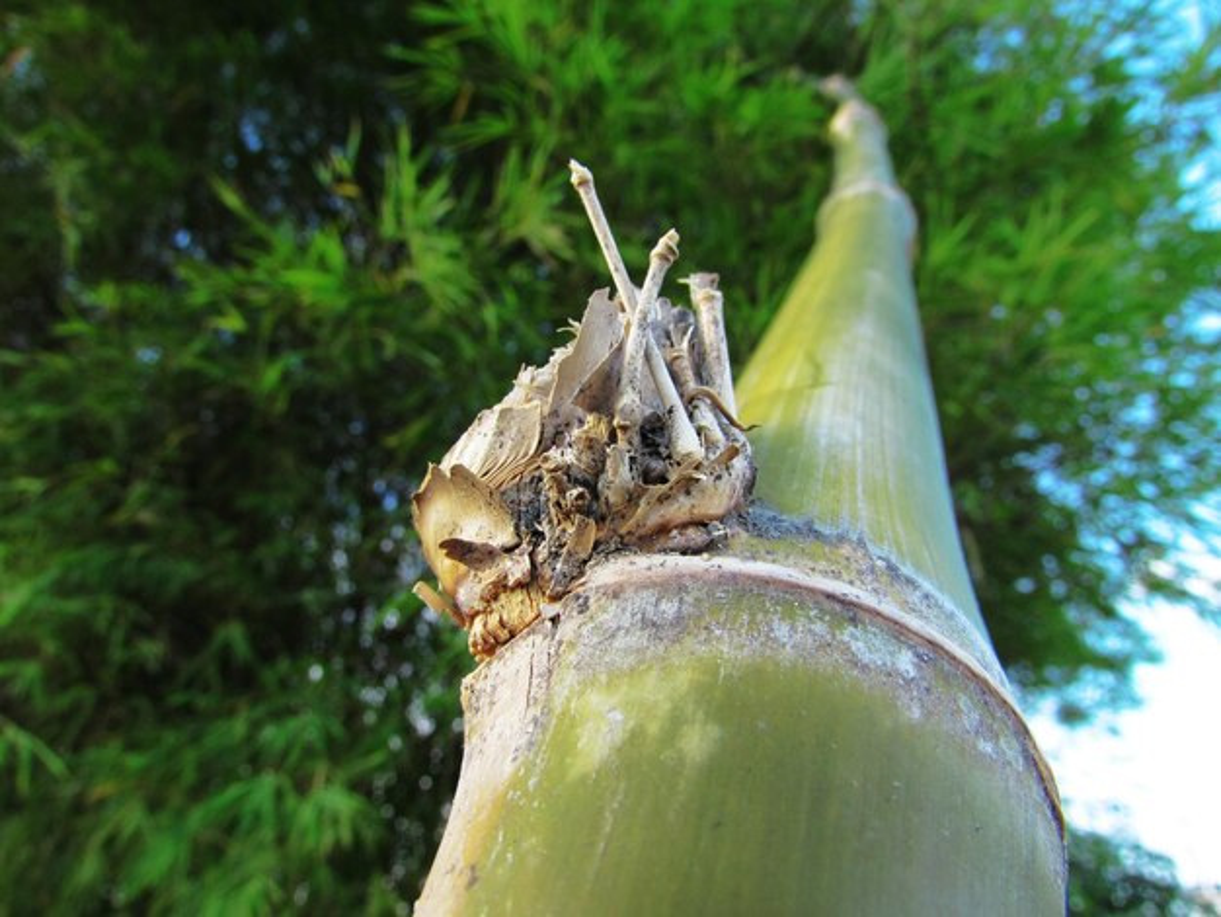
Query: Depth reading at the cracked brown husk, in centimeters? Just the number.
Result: 21.4
